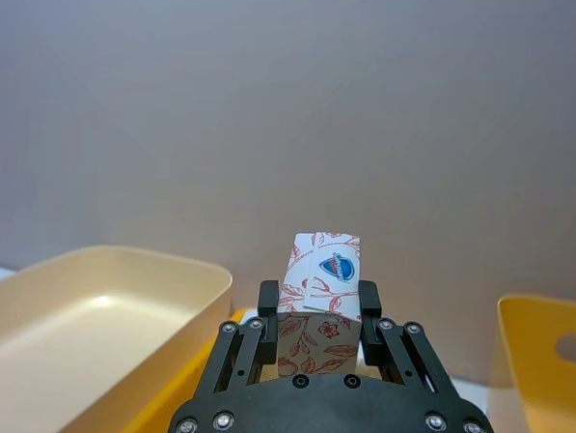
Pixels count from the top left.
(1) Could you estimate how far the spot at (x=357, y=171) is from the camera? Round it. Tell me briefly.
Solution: Close to 40 centimetres.
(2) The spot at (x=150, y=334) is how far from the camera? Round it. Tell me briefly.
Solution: Roughly 47 centimetres from the viewpoint.
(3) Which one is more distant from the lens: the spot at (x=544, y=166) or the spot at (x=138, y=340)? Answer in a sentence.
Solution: The spot at (x=138, y=340) sits farther back.
